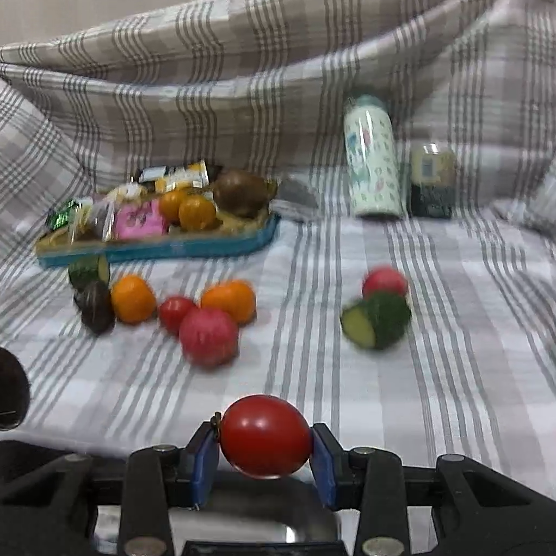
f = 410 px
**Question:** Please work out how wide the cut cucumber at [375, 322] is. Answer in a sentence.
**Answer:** I'd estimate 4.9 cm.

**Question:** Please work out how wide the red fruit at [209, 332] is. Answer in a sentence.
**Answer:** I'd estimate 4.1 cm.

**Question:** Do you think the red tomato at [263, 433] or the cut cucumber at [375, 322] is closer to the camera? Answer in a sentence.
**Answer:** The red tomato is in front.

